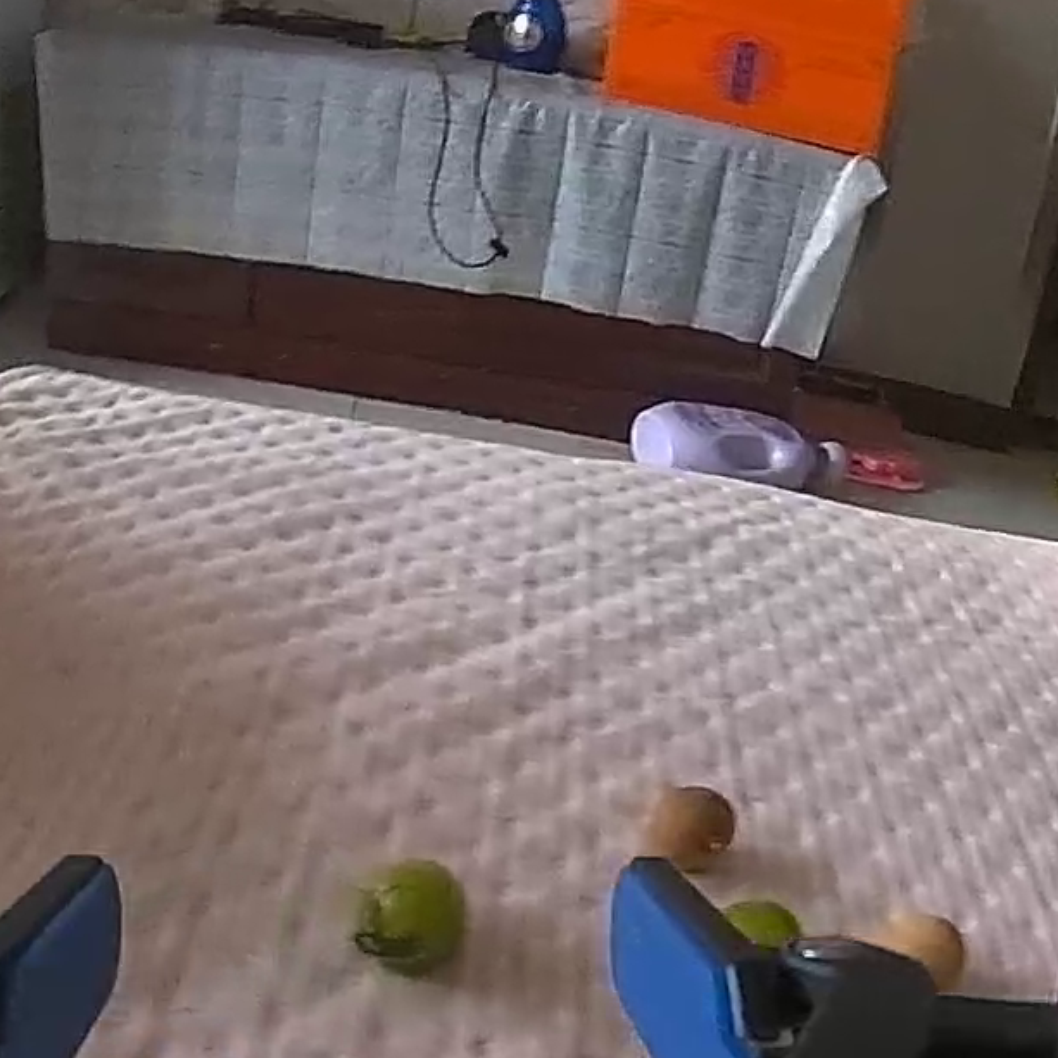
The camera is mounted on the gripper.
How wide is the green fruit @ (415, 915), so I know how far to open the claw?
1.1 inches.
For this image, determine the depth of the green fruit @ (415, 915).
11.9 inches.
